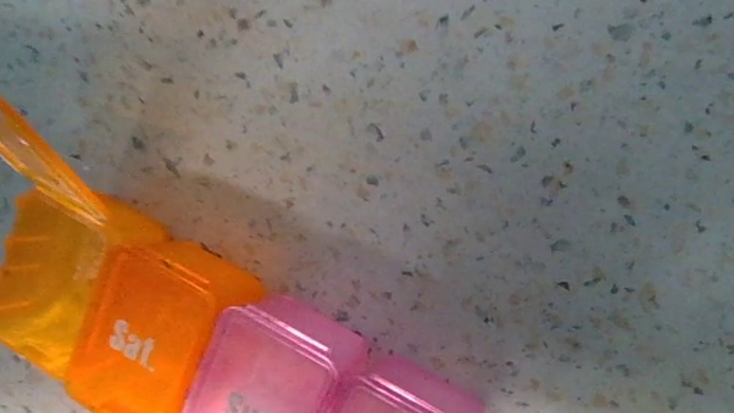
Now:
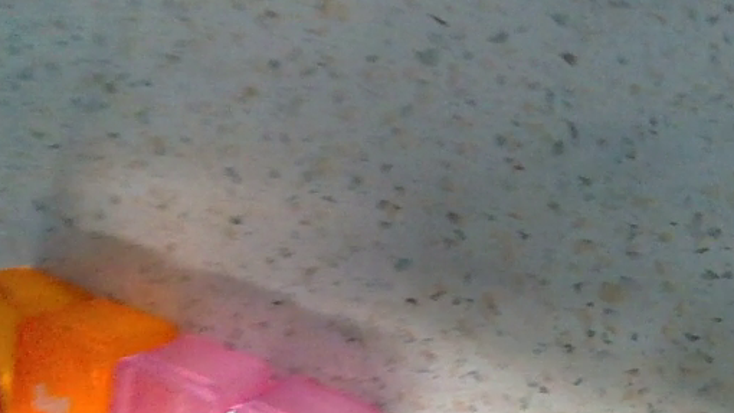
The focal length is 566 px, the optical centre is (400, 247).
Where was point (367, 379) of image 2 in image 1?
[500, 363]
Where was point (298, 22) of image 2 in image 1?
out of view
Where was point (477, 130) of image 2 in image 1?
[664, 113]
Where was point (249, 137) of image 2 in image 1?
[402, 94]
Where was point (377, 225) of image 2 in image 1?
[537, 201]
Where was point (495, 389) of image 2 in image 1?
[644, 385]
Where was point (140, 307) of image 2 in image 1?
[242, 263]
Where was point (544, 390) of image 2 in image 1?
[698, 391]
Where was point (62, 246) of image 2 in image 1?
[158, 189]
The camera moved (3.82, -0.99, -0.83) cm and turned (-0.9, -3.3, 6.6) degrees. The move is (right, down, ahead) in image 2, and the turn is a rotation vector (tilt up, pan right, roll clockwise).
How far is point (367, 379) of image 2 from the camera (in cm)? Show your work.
Same point in image 1: (500, 363)
Lens distortion: small
Without the rotation = (500, 363) rotated by (0.9, 3.3, -6.6) degrees = (546, 341)
Disparity in x = 546 − 367 = 179 px
Pixels from centre = 546 − 400 = 146 px
Depth = (focal length × move right − pixels from centre × move ahead) ÷ disparity = (566 × 3.82 − 146 × (-0.83)) ÷ 179 = (2162.12 − (-121.18)) ÷ 179 = 2283.3 ÷ 179 = 12.8 cm
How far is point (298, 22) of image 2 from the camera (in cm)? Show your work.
Same point in image 1: out of view, so can't triangulate
Depth ≈ 12.2 cm
